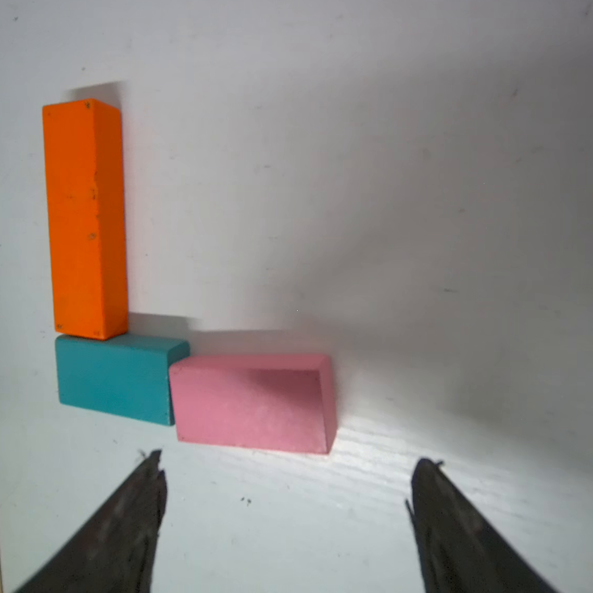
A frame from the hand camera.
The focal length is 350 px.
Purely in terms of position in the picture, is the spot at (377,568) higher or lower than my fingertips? In the picture, the spot at (377,568) appears lower than the fingertips.
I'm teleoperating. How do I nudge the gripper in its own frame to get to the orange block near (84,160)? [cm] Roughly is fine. Shift 8 centimetres left, 7 centimetres up and 8 centimetres forward.
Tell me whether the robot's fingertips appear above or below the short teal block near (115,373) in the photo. In the photo, the robot's fingertips are below the short teal block near (115,373).
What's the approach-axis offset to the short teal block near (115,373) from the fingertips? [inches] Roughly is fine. Around 2 inches forward.
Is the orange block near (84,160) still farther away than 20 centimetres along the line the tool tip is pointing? no
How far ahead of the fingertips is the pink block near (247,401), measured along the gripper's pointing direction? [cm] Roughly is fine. 3 centimetres.
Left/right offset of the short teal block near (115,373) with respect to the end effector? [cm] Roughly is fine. Best guess: 7 centimetres left.
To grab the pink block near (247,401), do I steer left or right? left
